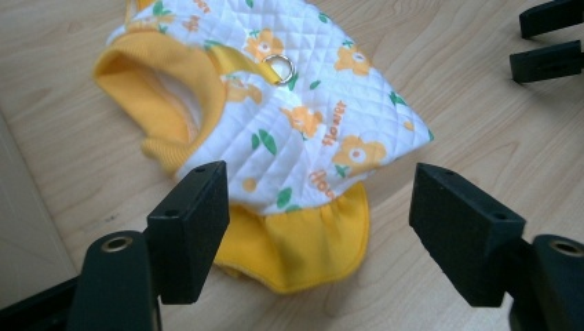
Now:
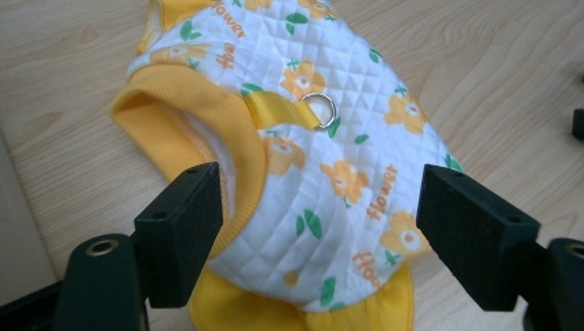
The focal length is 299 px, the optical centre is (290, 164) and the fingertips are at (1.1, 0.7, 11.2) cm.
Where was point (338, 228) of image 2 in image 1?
[293, 149]
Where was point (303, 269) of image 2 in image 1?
[261, 179]
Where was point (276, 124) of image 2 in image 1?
[235, 71]
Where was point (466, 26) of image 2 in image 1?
[414, 0]
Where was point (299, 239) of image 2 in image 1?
[255, 152]
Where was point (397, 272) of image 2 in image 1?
[351, 189]
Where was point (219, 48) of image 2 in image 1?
[185, 17]
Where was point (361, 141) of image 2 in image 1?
[315, 86]
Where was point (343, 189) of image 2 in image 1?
[301, 126]
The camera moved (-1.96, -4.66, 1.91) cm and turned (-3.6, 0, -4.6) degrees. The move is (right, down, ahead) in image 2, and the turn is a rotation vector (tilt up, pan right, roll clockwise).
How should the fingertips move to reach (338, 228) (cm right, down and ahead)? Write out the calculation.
In image 1: (293, 149)
Lens distortion: small
Corrected for the turn = (293, 149) rotated by (3.6, 0, 4.6) degrees = (295, 130)
Parallax in y = 130 - 228 = -98 px
Pixels from centre = 130 - 164 = -34 px
Depth = (focal length * move down - pixels from centre * move ahead) / parallax = (299 * (-4.66) - (-34) * 1.91) / (-98) = (-1393.34 - (-64.94)) / (-98) = -1328.4 / (-98) = 13.6 cm
Right of the camera = (x - centre x) * depth / focal length = (338 - 290) * 13.6 / 299 = 2.2 cm
Down from the camera = (y - centre y) * depth / focal length = (228 - 164) * 13.6 / 299 = 2.9 cm
Offset = (right, down, depth) - fingertips = (2.2, 2.9, 13.6) - (1.1, 0.7, 11.2) = (1.1, 2.2, 2.4) cm
Would closing now pinch that exact spot? no
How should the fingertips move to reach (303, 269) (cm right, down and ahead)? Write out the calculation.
In image 1: (261, 179)
Lens distortion: small
Corrected for the turn = (261, 179) rotated by (3.6, 0, 4.6) degrees = (261, 158)
Parallax in y = 158 - 269 = -111 px
Pixels from centre = 158 - 164 = -6 px
Depth = (focal length * move down - pixels from centre * move ahead) / parallax = (299 * (-4.66) - (-6) * 1.91) / (-111) = (-1393.34 - (-11.46)) / (-111) = -1381.88 / (-111) = 12.4 cm
Right of the camera = (x - centre x) * depth / focal length = (303 - 290) * 12.4 / 299 = 0.5 cm
Down from the camera = (y - centre y) * depth / focal length = (269 - 164) * 12.4 / 299 = 4.4 cm
Offset = (right, down, depth) - fingertips = (0.5, 4.4, 12.4) - (1.1, 0.7, 11.2) = (-0.6, 3.7, 1.2) cm
Would closing now pinch that exact spot? no
